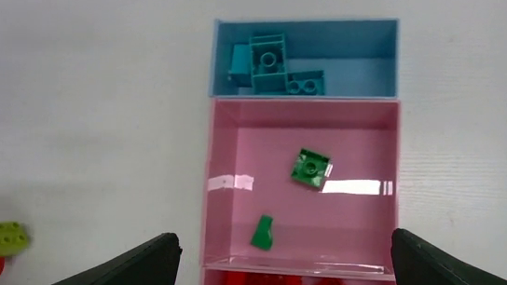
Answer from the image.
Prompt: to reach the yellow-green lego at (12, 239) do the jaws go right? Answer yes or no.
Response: no

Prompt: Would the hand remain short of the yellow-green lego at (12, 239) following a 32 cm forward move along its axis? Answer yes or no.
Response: no

